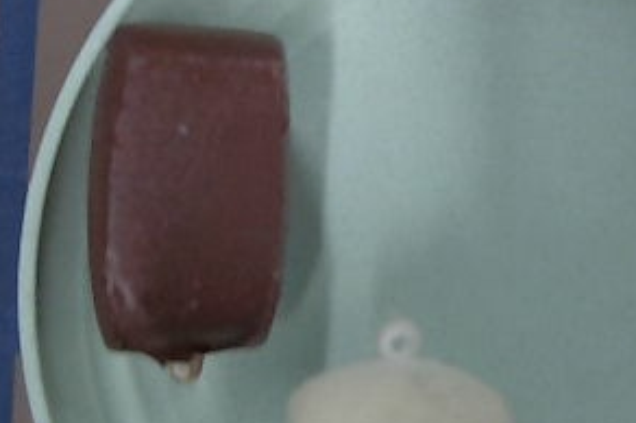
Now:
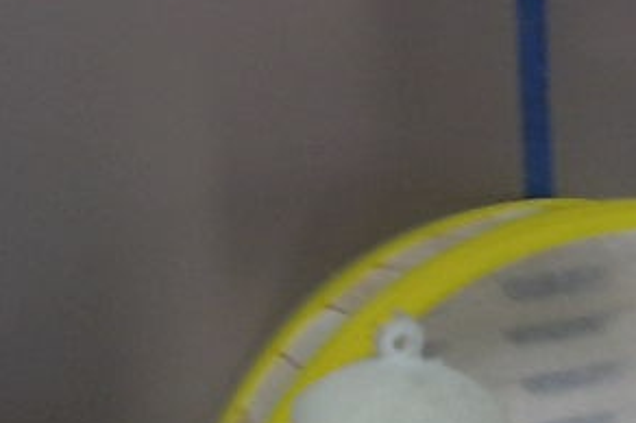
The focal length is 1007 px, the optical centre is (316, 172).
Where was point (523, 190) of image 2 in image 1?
out of view
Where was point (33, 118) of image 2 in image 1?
out of view
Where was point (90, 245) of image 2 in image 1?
out of view
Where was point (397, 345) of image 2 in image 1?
moved
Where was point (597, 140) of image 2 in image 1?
out of view
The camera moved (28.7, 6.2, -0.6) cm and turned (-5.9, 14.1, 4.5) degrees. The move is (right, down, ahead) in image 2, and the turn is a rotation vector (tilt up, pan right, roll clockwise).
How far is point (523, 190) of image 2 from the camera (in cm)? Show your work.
Match in image 1: out of view, so can't triangulate
Depth: about 30.8 cm
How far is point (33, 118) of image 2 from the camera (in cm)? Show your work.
Match in image 1: out of view, so can't triangulate
Depth: about 27.8 cm
